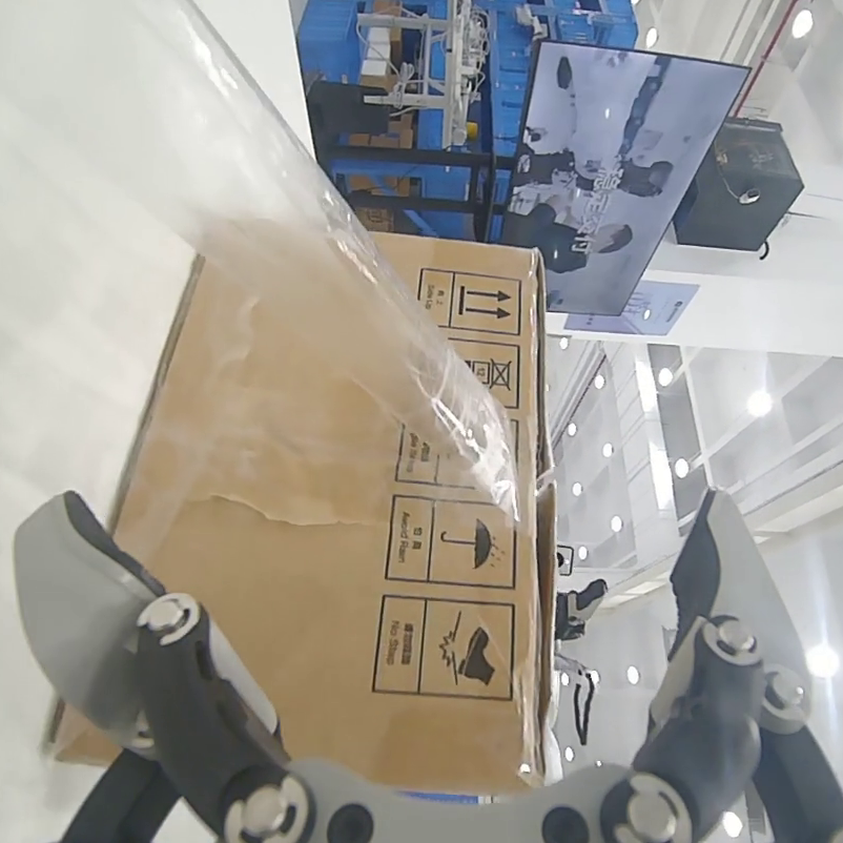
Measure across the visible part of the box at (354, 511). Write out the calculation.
Real size ≈ 16.5 cm
Edges: (120, 504), (553, 518)
Size in the image = √((553 − 120)² + (518 − 504)²) = 433 px
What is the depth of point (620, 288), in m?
2.857
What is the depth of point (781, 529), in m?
4.879
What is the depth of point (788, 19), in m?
3.846
